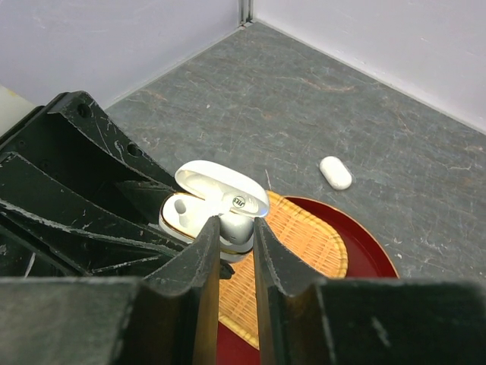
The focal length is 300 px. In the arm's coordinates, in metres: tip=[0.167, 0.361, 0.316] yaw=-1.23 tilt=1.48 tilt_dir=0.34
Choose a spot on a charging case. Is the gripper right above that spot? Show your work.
Charging case: at (222, 192)
Where the gripper would land: (242, 324)
Gap right in the picture: about -0.008 m
Gap up in the picture: about 0.020 m
Picture right, in the arm's axes = (cos(yaw), sin(yaw)) = (cos(-1.23), sin(-1.23)) = (0.334, -0.942)
Picture up, in the arm's axes = (-sin(yaw), cos(yaw)) = (0.942, 0.334)
Move = gap right * picture right + gap up * picture up = -0.008 * (0.334, -0.942) + 0.020 * (0.942, 0.334) = (0.016, 0.014) m
Target = tip + move = (0.167, 0.361) + (0.016, 0.014) = (0.183, 0.375) m
Distance to move = sqrt(0.016^2 + 0.014^2) = 0.021 m
Lined up (within 0.02 m)? 0.021 >= 0.02, so no
